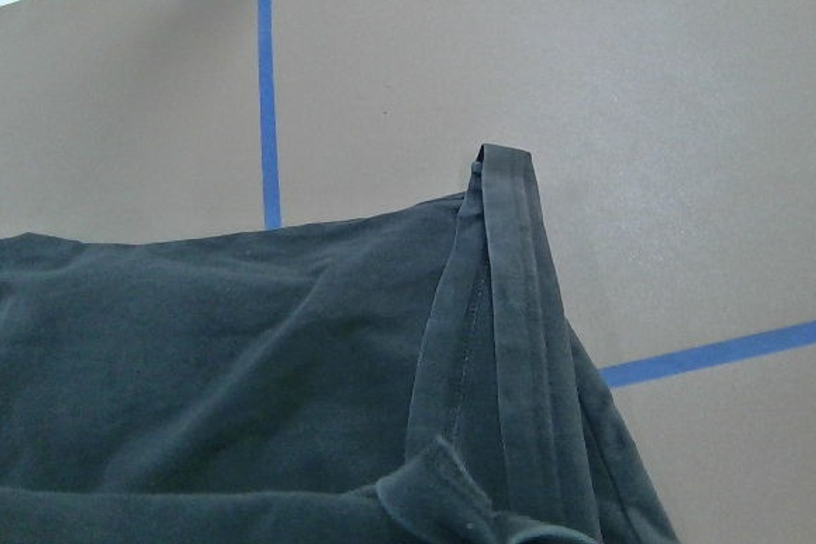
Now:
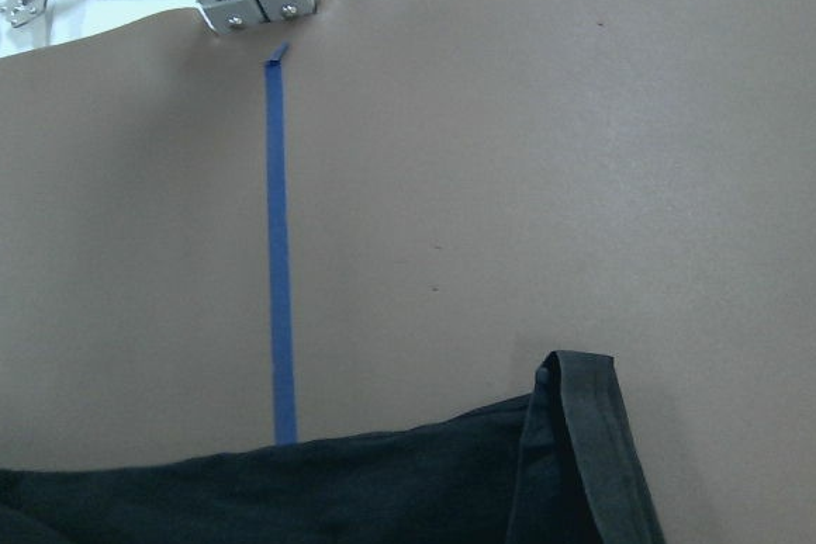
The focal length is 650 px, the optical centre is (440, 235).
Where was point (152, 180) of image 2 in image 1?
[169, 64]
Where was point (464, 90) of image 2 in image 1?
out of view
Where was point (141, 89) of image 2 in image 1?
[159, 3]
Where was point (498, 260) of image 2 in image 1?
[433, 92]
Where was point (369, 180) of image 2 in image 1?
[336, 48]
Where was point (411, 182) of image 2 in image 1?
[368, 46]
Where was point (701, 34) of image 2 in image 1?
out of view
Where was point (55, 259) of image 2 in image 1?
[95, 122]
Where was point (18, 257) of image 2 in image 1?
[67, 124]
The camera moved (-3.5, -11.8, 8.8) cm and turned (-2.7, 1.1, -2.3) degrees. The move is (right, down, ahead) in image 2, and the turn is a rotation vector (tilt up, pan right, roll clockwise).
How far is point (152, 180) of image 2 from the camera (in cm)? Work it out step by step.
Match in image 1: (169, 64)
Lens distortion: small
Corrected for the turn = (169, 64) rotated by (2.7, -1.1, 2.3) degrees = (158, 18)
Disparity in y = 18 - 180 = -162 px
Pixels from centre = 18 - 235 = -217 px
Depth = (focal length × move down - pixels from centre × move ahead) / disparity = (650 × (-11.8) - (-217) × 8.8) / (-162) = (-7670 - (-1909.6)) / (-162) = -5760.4 / (-162) = 35.6 cm
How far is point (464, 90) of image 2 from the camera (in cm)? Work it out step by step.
Match in image 1: out of view, so can't triangulate
Depth ≈ 35.0 cm
